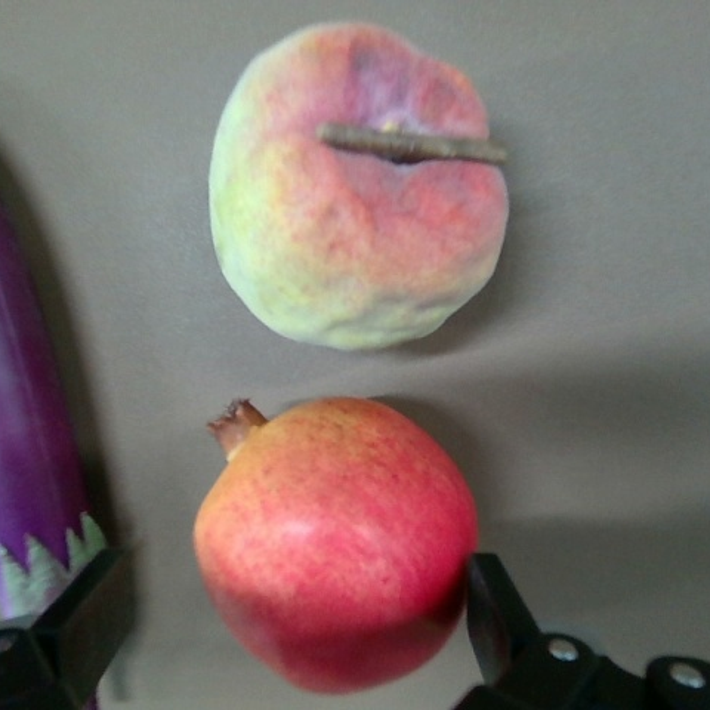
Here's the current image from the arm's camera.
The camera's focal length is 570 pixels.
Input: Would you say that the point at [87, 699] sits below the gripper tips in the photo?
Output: Yes.
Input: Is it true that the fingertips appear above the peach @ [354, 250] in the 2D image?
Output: No.
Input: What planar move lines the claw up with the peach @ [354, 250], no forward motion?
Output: Needs 1.3cm right and 8.7cm up to point at the peach @ [354, 250].
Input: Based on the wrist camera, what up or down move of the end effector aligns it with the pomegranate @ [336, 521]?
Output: It's 2.6cm up.
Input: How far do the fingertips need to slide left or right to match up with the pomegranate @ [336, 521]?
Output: My estimate is 0.9cm right.
